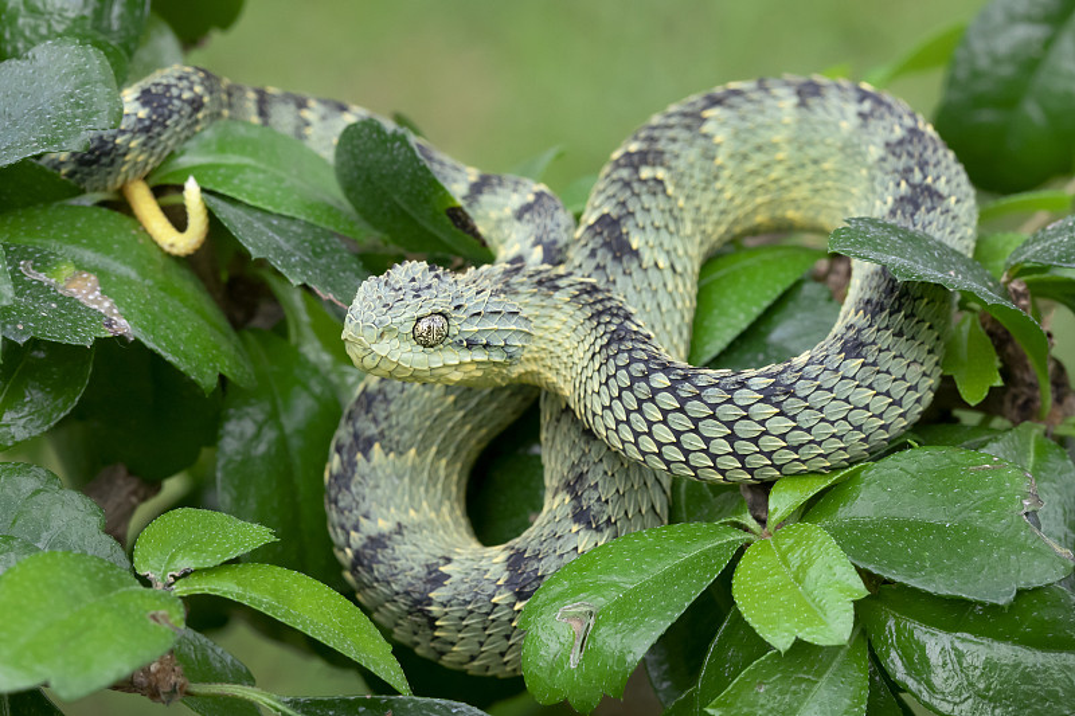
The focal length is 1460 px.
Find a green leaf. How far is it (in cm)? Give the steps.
Position in the image: (281, 454)
Edges: (268, 333), (292, 567)
Size in pixels = sqrt((292 - 268)^2 + (567 - 333)^2) = 235 px
Actual size ≈ 3.8 cm
Depth = focal length * actual size / size in pixels = 1460 * 3.8 / 235 = 23.6 cm
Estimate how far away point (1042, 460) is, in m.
0.207
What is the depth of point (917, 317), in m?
0.212
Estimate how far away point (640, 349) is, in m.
0.212
